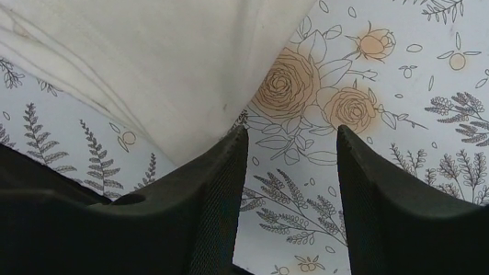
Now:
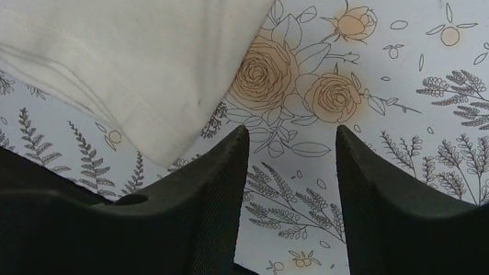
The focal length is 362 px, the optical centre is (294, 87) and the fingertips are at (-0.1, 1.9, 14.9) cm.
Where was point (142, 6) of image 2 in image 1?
[174, 9]
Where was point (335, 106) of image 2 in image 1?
[351, 118]
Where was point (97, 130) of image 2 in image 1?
[111, 130]
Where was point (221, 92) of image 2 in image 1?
[247, 98]
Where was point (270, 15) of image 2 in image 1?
[298, 29]
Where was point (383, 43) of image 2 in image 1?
[399, 64]
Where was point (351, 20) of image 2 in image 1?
[372, 40]
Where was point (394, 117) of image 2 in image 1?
[404, 131]
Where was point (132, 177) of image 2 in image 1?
[143, 180]
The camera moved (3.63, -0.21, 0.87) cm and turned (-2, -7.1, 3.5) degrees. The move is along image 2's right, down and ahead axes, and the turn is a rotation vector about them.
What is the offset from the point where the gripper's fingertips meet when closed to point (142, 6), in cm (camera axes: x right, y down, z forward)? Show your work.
Match in image 1: (174, 9)
Lens distortion: small
Corrected for the turn = (174, 9) rotated by (2, 7.1, -3.5) degrees = (217, 4)
Parallax in x = 217 - 142 = 75 px
Pixels from centre = 217 - 294 = -77 px
Depth = (focal length * move right - pixels from centre * move ahead) / parallax = (362 * 3.63 - (-77) * 0.87) / 75 = (1314.06 - (-66.99)) / 75 = 1381.05 / 75 = 18.4 cm
Right of the camera = (x - centre x) * depth / focal length = (142 - 294) * 18.4 / 362 = -7.7 cm
Down from the camera = (y - centre y) * depth / focal length = (6 - 87) * 18.4 / 362 = -4.1 cm
Offset = (right, down, depth) - fingertips = (-7.7, -4.1, 18.4) - (-0.1, 1.9, 14.9) = (-7.6, -6.0, 3.5) cm
Between the fingers? no
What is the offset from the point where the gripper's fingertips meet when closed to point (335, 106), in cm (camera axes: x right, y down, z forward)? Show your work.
Match in image 1: (351, 118)
Lens distortion: small
Corrected for the turn = (351, 118) rotated by (2, 7.1, -3.5) degrees = (399, 101)
Parallax in x = 399 - 335 = 64 px
Pixels from centre = 399 - 294 = 105 px
Depth = (focal length * move right - pixels from centre * move ahead) / parallax = (362 * 3.63 - 105 * 0.87) / 64 = (1314.06 - 91.35) / 64 = 1222.71 / 64 = 19.1 cm
Right of the camera = (x - centre x) * depth / focal length = (335 - 294) * 19.1 / 362 = 2.2 cm
Down from the camera = (y - centre y) * depth / focal length = (106 - 87) * 19.1 / 362 = 1.0 cm
Offset = (right, down, depth) - fingertips = (2.2, 1.0, 19.1) - (-0.1, 1.9, 14.9) = (2.3, -0.9, 4.2) cm
Between the fingers? no
